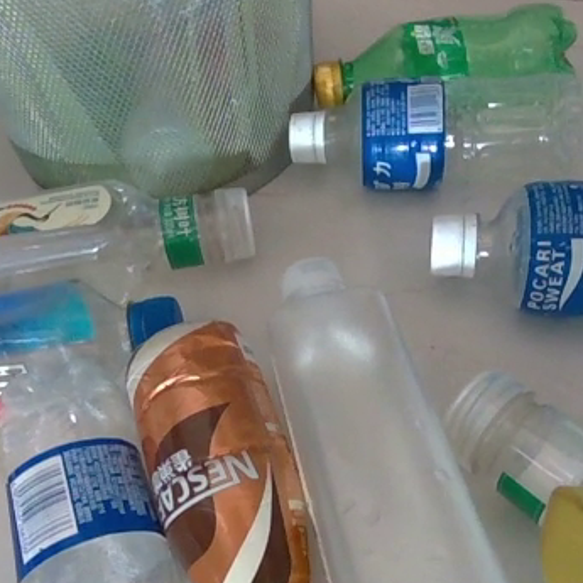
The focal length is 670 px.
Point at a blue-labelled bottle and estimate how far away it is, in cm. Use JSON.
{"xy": [81, 536], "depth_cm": 23.5}
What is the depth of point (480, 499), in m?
0.269
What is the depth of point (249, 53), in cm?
35.9
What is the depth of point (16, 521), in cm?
24.9
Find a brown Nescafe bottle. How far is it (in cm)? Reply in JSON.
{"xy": [227, 502], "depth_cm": 23.6}
